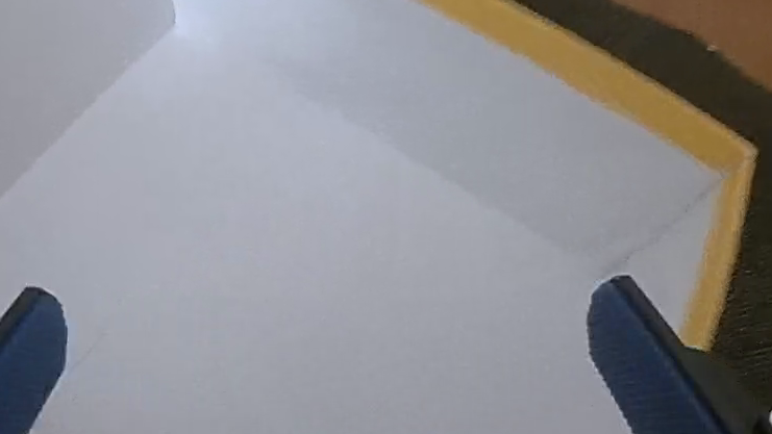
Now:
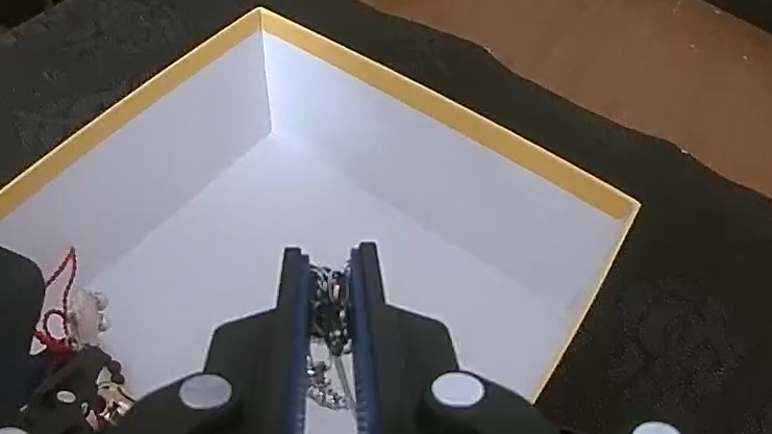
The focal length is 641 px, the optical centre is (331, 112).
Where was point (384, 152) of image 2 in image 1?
[343, 51]
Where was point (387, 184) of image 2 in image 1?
[345, 96]
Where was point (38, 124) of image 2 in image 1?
out of view
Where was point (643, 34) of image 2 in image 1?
out of view
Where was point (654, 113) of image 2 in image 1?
out of view
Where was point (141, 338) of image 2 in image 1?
hidden
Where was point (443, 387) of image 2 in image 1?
on the gripper
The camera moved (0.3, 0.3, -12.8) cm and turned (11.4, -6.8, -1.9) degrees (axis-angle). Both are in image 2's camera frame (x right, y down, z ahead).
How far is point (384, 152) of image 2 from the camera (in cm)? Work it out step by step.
In image 1: (343, 51)
Lens distortion: small
Without the rotation = (343, 51) rotated by (-11.4, 6.8, 1.9) degrees = (420, 181)
Parallax in x = 420 - 384 = 36 px
Pixels from centre = 420 - 331 = 89 px
Depth = (focal length · move right - pixels from centre · move ahead) / parallax = (641 · 0.3 - 89 · (-12.8)) / 36 = (192.3 - (-1139.2)) / 36 = 1331.5 / 36 = 37.0 cm
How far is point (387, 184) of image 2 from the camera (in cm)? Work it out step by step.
In image 1: (345, 96)
Lens distortion: small
Without the rotation = (345, 96) rotated by (-11.4, 6.8, 1.9) degrees = (421, 227)
Parallax in y = 227 - 184 = 43 px
Pixels from centre = 227 - 112 = 115 px
Depth = (focal length · move down - pixels from centre · move ahead) / parallax = (641 · 0.3 - 115 · (-12.8)) / 43 = (192.3 - (-1472)) / 43 = 1664.3 / 43 = 38.7 cm
